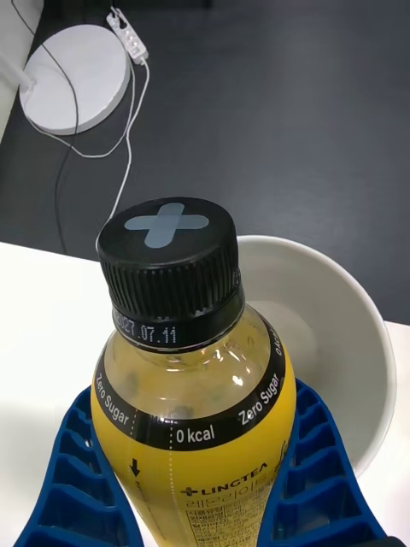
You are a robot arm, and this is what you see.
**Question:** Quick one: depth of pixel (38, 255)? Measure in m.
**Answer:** 0.592 meters

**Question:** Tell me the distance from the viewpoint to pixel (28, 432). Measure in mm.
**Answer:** 533 millimeters

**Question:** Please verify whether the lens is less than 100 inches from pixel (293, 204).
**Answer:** Yes

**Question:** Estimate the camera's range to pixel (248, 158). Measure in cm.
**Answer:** 133.7 centimeters

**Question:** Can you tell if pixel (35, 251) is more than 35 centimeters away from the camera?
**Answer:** Yes

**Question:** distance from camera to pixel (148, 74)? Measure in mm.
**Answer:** 1543 millimeters

